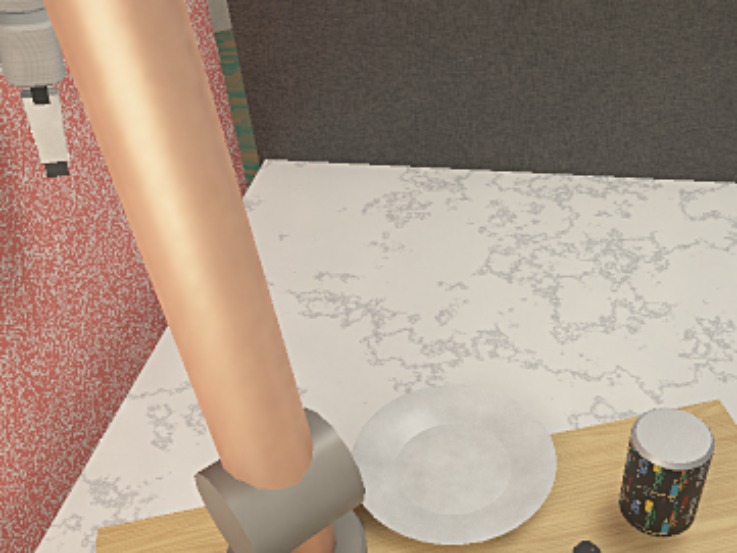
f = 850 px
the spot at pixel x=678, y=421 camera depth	75.7cm
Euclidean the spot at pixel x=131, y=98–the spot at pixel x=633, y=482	54.2cm
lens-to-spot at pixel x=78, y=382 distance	100.3cm
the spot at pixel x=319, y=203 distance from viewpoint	130.2cm
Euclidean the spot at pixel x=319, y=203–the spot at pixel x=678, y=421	69.4cm
